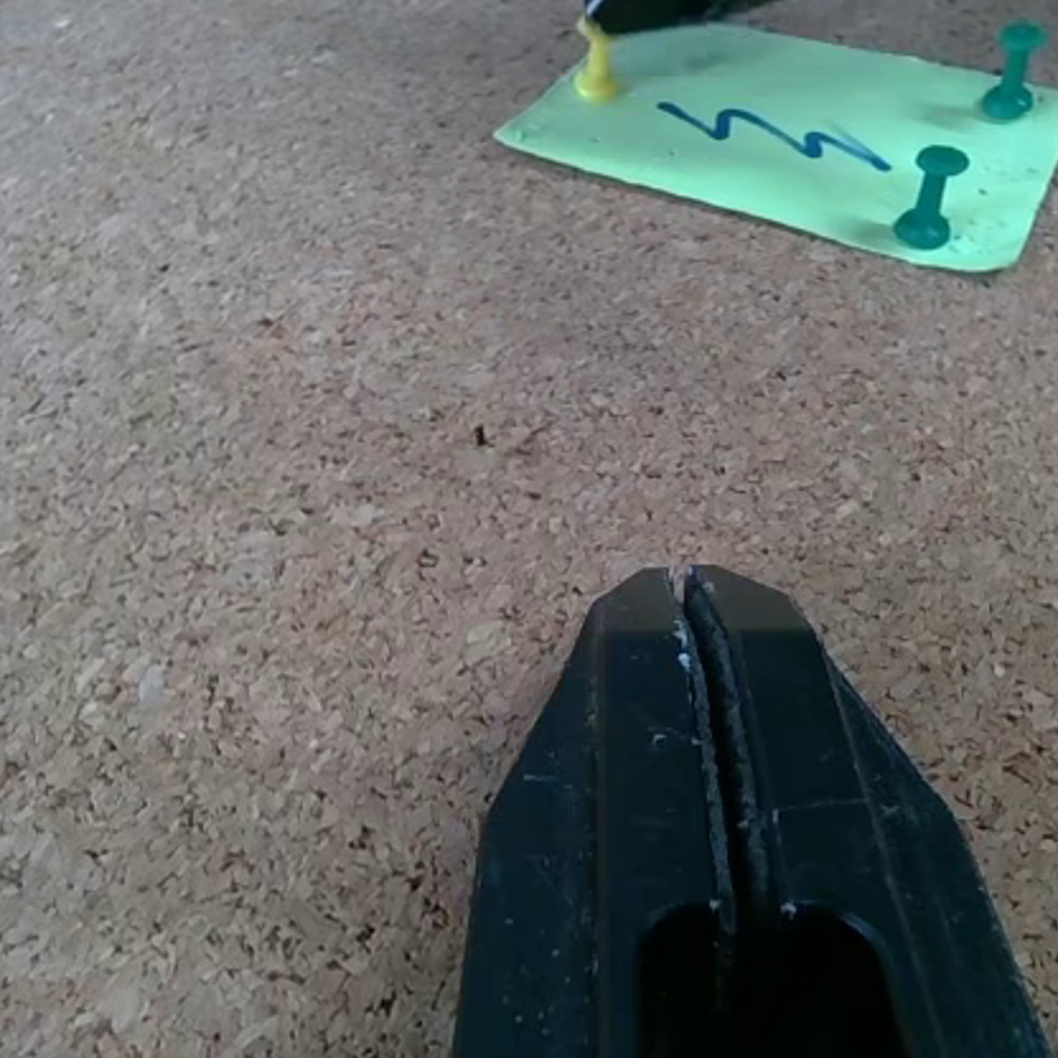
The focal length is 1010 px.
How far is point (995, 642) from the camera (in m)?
0.105
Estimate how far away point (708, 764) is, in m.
0.069
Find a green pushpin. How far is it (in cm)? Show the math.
Pixel: (921, 230)
Edge pixels: (917, 248), (943, 145)
Apparent size = √((943 − 917)² + (248 − 145)²) = 106 px
Physical size ≈ 1.4 cm
Distance = focal length × physical size ÷ apparent size = 1010 × 1.4 ÷ 106 = 13.3 cm
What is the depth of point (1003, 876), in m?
0.090
